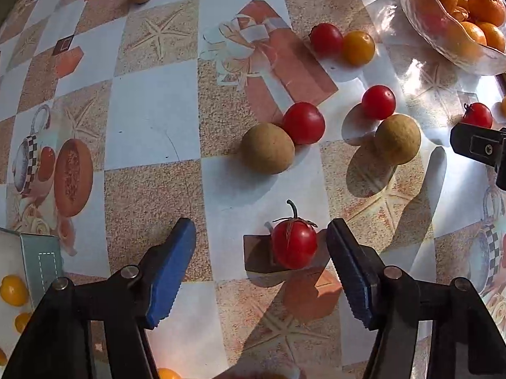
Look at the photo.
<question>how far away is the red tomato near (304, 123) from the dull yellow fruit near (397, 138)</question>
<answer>Somewhere around 4.8 cm.</answer>
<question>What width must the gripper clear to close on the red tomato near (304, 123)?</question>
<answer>Close to 1.9 cm.</answer>
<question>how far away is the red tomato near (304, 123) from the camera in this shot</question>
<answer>Its depth is about 11.9 cm.</answer>
